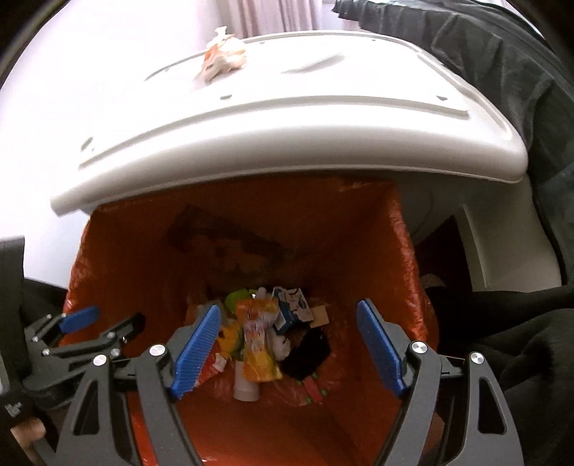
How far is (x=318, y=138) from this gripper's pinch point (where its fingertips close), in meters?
0.114

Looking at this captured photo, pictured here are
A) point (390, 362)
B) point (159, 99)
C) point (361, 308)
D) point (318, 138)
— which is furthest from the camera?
point (159, 99)

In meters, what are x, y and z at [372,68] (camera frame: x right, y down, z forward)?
(0.095, -0.210, 0.178)

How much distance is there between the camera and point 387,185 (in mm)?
165

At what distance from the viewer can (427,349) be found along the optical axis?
71mm

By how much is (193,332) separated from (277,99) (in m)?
0.178

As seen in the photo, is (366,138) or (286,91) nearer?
(366,138)

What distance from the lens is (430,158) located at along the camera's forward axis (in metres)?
0.135

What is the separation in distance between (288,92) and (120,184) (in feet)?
0.604

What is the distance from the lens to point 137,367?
59 millimetres

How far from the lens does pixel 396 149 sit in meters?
0.134

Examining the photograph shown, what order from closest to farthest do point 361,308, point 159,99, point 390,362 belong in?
point 390,362
point 361,308
point 159,99

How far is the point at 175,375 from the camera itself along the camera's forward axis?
0.209 ft

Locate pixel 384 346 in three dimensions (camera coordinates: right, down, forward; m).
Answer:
(0.041, 0.043, 0.084)

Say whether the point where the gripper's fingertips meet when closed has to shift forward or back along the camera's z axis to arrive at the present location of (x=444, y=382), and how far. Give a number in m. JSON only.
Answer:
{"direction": "back", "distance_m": 0.070}

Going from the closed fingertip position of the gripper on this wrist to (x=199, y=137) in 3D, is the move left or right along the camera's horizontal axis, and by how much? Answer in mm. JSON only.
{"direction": "left", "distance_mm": 70}

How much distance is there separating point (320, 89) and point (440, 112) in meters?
0.103

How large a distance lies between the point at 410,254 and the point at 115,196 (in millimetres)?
294

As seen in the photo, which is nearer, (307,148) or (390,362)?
(390,362)

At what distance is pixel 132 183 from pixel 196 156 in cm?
8.4

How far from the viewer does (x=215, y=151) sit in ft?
0.481

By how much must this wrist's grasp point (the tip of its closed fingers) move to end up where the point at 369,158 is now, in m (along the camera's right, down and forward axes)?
(0.057, -0.103, 0.016)

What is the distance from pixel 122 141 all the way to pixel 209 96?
4.62 inches

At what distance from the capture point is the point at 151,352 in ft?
0.226

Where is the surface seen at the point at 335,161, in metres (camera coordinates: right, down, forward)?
(0.034, -0.064, 0.152)

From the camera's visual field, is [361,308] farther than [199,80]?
No

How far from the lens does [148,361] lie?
64mm
